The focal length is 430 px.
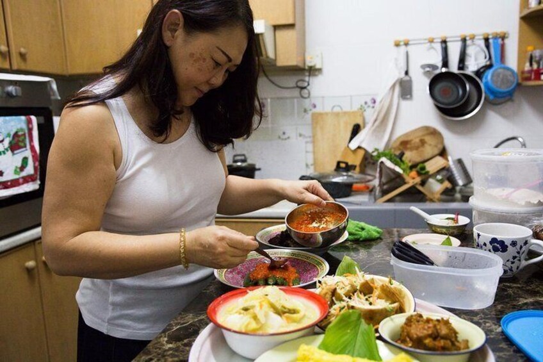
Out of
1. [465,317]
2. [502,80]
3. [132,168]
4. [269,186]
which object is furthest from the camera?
[502,80]

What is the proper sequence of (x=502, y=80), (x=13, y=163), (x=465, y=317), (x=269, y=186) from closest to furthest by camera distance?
(x=465, y=317), (x=269, y=186), (x=13, y=163), (x=502, y=80)

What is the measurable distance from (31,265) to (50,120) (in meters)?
0.72

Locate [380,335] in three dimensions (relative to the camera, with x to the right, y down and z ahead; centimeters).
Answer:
(18, 25, 70)

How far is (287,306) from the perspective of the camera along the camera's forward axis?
748mm

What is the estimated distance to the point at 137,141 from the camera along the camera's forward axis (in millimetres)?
1024

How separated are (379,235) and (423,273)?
0.48 metres

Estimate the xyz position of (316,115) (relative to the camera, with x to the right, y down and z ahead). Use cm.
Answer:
(28, -42, 273)

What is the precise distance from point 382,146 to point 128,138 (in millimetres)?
1909

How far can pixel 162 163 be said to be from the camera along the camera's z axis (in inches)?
42.1

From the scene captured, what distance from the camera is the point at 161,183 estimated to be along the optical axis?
1055mm

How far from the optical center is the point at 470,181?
2467mm

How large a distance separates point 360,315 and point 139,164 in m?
0.62

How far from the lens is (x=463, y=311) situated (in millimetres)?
889

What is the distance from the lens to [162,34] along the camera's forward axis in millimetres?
1007

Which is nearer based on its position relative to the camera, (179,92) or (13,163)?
(179,92)

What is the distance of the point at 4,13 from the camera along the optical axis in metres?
2.11

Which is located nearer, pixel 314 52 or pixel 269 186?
pixel 269 186

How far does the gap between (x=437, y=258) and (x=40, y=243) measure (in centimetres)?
186

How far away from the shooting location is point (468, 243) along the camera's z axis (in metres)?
1.29

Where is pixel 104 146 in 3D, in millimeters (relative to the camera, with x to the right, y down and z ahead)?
(-366, -76, 952)

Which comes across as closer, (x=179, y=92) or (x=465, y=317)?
(x=465, y=317)

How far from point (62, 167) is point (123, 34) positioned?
1912 millimetres
